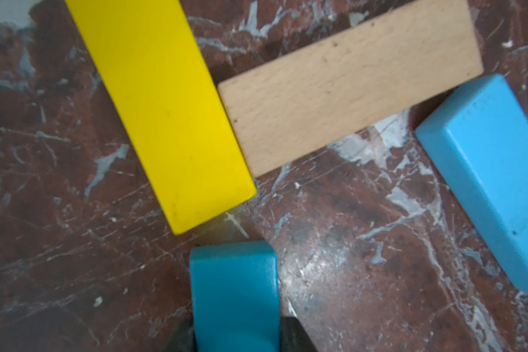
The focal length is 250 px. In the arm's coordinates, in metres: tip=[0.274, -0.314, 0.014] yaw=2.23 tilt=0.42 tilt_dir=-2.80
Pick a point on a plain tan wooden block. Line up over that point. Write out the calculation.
Plain tan wooden block: pixel (315, 95)
Where the gripper would land: (237, 330)
Gap right in the image ≈ 0.025 m
Gap up in the image ≈ 0.079 m
Image right, in the arm's axes = (cos(yaw), sin(yaw)) = (cos(2.23), sin(2.23)) = (-0.612, 0.790)
Image up, in the arm's axes = (-sin(yaw), cos(yaw)) = (-0.790, -0.612)
Move = gap right * image right + gap up * image up = 0.025 * (-0.612, 0.790) + 0.079 * (-0.790, -0.612) = (-0.078, -0.029) m
Target = tip + move = (0.274, -0.314) + (-0.078, -0.029) = (0.196, -0.343) m
Distance to move = sqrt((-0.078)^2 + (-0.029)^2) = 0.083 m
Lined up to begin with (within 0.02 m)? 0.083 >= 0.02, so no
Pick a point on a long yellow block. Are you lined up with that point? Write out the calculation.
Long yellow block: pixel (128, 16)
Where the gripper would land: (237, 330)
Gap right in the image ≈ -0.033 m
Gap up in the image ≈ 0.098 m
Image right, in the arm's axes = (cos(yaw), sin(yaw)) = (cos(2.23), sin(2.23)) = (-0.612, 0.790)
Image up, in the arm's axes = (-sin(yaw), cos(yaw)) = (-0.790, -0.612)
Move = gap right * image right + gap up * image up = -0.033 * (-0.612, 0.790) + 0.098 * (-0.790, -0.612) = (-0.057, -0.086) m
Target = tip + move = (0.274, -0.314) + (-0.057, -0.086) = (0.217, -0.400) m
Distance to move = sqrt((-0.057)^2 + (-0.086)^2) = 0.103 m
Lined up (within 0.02 m)? 0.103 >= 0.02, so no
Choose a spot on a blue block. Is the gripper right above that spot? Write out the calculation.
Blue block: pixel (233, 271)
Where the gripper would land: (237, 330)
Gap right in the image ≈ -0.003 m
Gap up in the image ≈ 0.025 m
Image right, in the arm's axes = (cos(yaw), sin(yaw)) = (cos(2.23), sin(2.23)) = (-0.612, 0.790)
Image up, in the arm's axes = (-sin(yaw), cos(yaw)) = (-0.790, -0.612)
Move = gap right * image right + gap up * image up = -0.003 * (-0.612, 0.790) + 0.025 * (-0.790, -0.612) = (-0.018, -0.018) m
Target = tip + move = (0.274, -0.314) + (-0.018, -0.018) = (0.256, -0.332) m
Distance to move = sqrt((-0.018)^2 + (-0.018)^2) = 0.025 m
Lined up (within 0.02 m)? 0.025 >= 0.02, so no
